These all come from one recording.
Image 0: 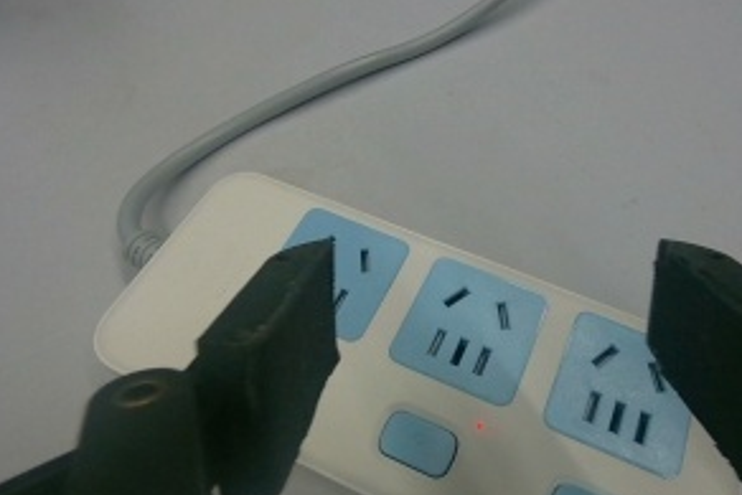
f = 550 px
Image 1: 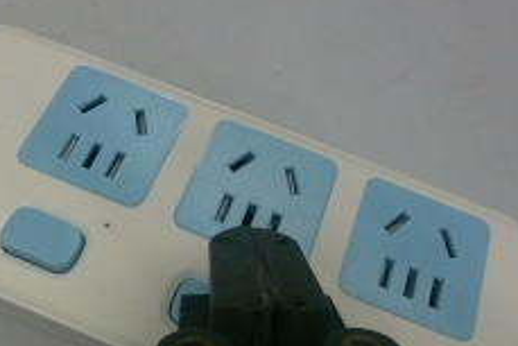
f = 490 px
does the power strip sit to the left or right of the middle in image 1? Left.
